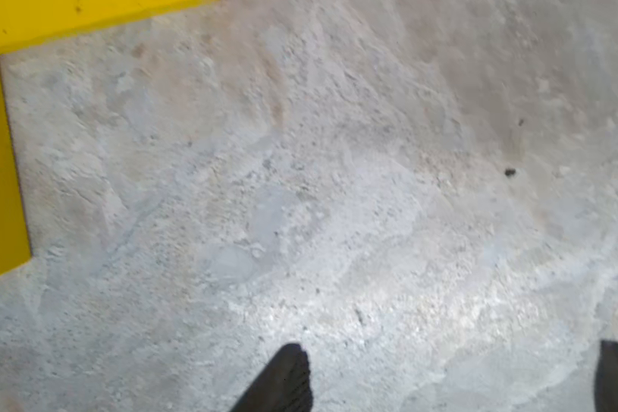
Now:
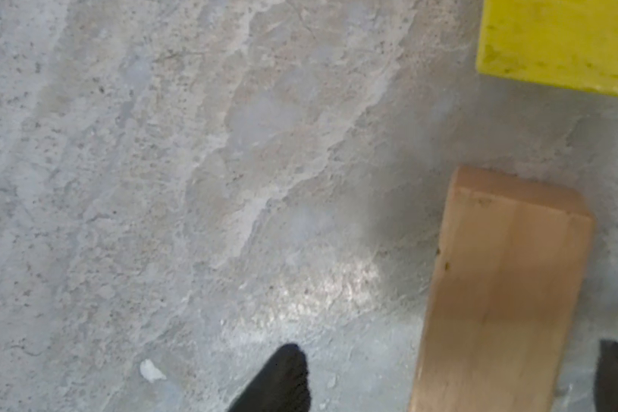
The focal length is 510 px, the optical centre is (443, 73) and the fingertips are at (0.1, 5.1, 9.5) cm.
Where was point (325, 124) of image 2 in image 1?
[515, 388]
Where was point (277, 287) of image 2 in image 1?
out of view
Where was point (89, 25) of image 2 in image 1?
[364, 276]
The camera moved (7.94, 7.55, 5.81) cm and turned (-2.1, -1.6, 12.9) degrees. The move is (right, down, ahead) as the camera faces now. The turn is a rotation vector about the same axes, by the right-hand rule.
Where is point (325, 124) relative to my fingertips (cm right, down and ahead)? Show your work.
In image 1: (515, 388)
Lens distortion: small
With the camera's turn undone = (515, 388) rotated by (2.1, 1.6, -12.9) degrees = (593, 340)
Shift in x = 593 - 325 = 268 px
Pixels from centre = 593 - 443 = 150 px
Depth = (focal length · move right - pixels from centre · move ahead) / shift = (510 · 7.94 - 150 · 5.81) / 268 = (4049.4 - 871.5) / 268 = 3177.9 / 268 = 11.9 cm
Right of the camera = (x - centre x) · depth / focal length = (325 - 443) · 11.9 / 510 = -2.8 cm
Down from the camera = (y - centre y) · depth / focal length = (124 - 73) · 11.9 / 510 = 1.2 cm
Offset = (right, down, depth) - fingertips = (-2.8, 1.2, 11.9) - (0.1, 5.1, 9.5) = (-2.9, -3.9, 2.4) cm
Between the fingers? no
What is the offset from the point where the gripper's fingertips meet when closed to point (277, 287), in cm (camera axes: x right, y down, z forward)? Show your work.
In image 1: out of view, so can't triangulate
Depth by eye ≈ 13.0 cm
Right of the camera ≈ -4.2 cm
Down from the camera ≈ 5.1 cm
Offset = (right, down, depth) - fingertips = (-4.2, 5.1, 13.0) - (0.1, 5.1, 9.5) = (-4.3, 0.0, 3.5) cm
Between the fingers? no
